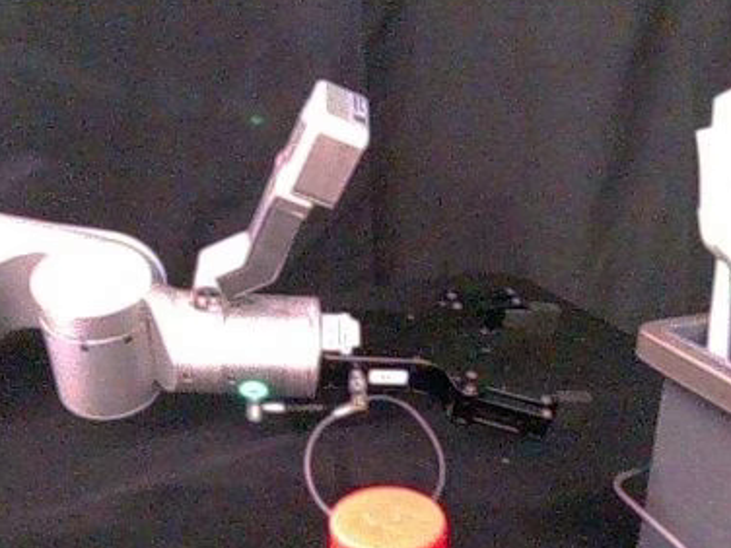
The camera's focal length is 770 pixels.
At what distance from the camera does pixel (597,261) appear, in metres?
0.937 m
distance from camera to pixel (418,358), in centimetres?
42.0 cm
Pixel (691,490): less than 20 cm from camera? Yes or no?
no
